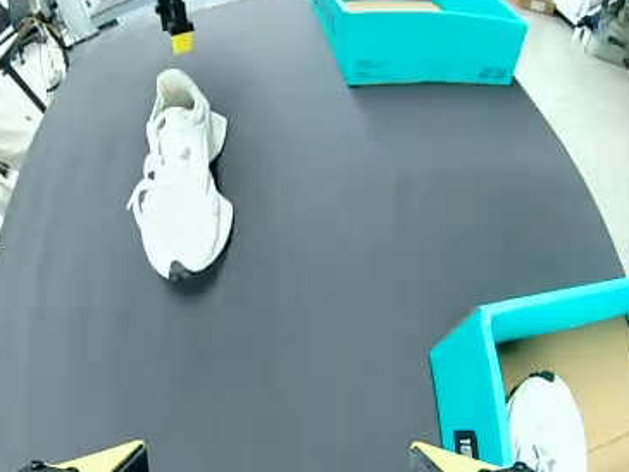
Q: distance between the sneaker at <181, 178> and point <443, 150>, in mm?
338 mm
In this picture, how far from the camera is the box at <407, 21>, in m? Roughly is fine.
0.45 m
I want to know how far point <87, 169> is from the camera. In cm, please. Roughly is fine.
52 cm
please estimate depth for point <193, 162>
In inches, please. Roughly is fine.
15 in
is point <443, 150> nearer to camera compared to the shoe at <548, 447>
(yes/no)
No
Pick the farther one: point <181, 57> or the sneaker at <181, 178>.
Point <181, 57>
